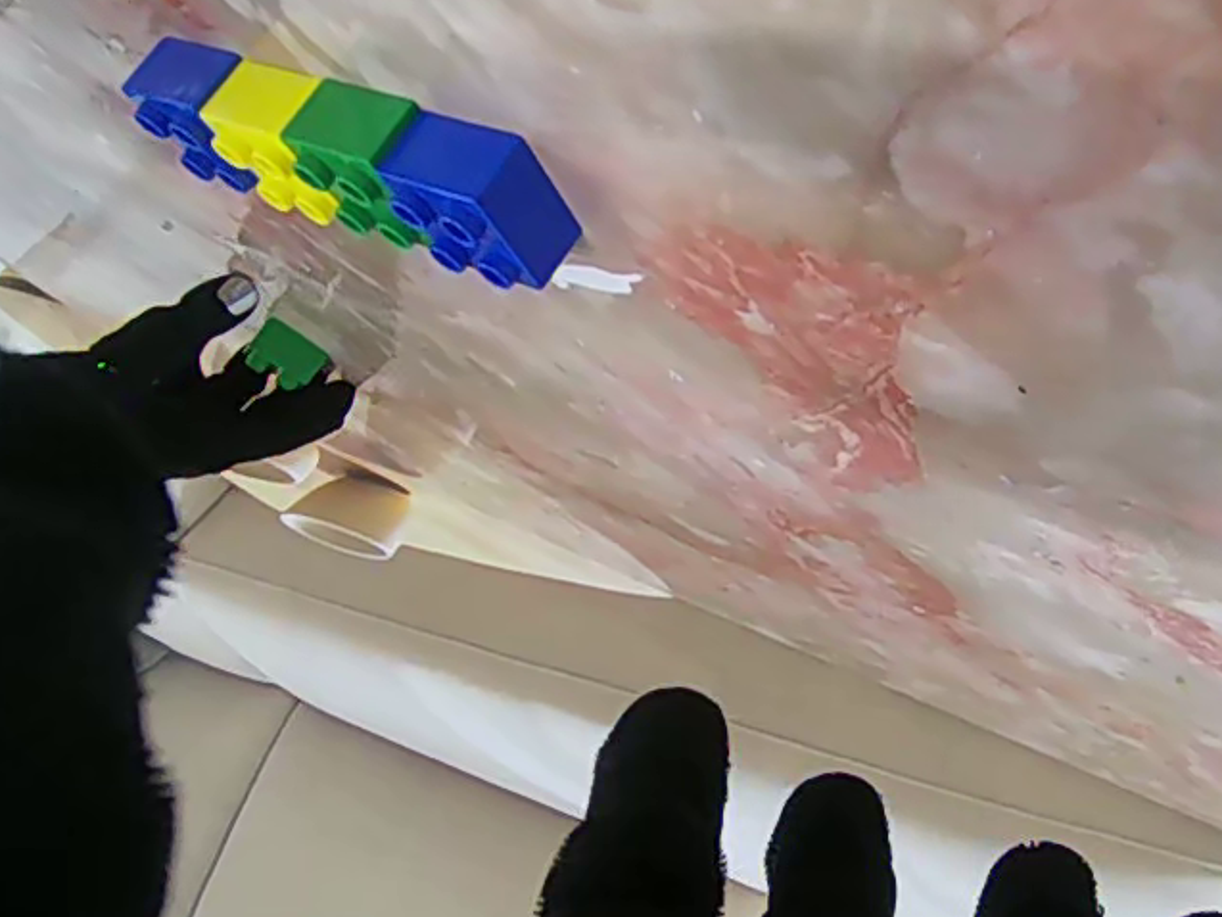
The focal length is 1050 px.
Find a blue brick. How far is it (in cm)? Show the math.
Location: (474, 190)
Endpoints: (409, 129), (551, 271)
Size in the image = √((551 − 409)² + (271 − 129)²) = 201 px
Actual size ≈ 4.3 cm
Depth = focal length × actual size ÷ size in the image = 1050 × 4.3 ÷ 201 = 22.5 cm
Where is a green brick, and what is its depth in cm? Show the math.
Location: (346, 123)
Endpoints: (348, 86), (354, 231)
Size in the image = √((354 − 348)² + (231 − 86)²) = 145 px
Actual size ≈ 3.2 cm
Depth = focal length × actual size ÷ size in the image = 1050 × 3.2 ÷ 145 = 23.2 cm
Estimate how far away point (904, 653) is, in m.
0.458
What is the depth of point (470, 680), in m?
0.653
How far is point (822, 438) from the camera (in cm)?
29.2
